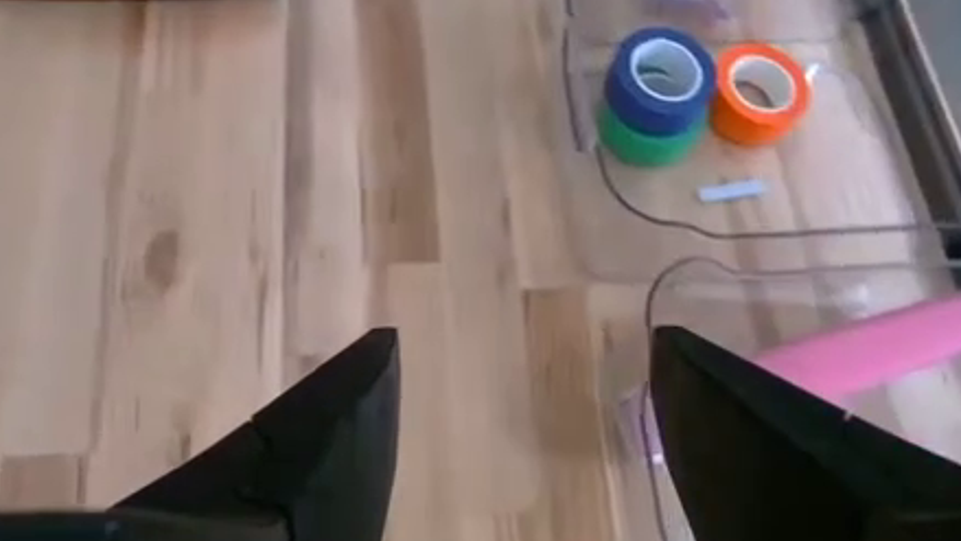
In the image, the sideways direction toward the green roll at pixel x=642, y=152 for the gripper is right.
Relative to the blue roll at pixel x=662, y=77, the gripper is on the left.
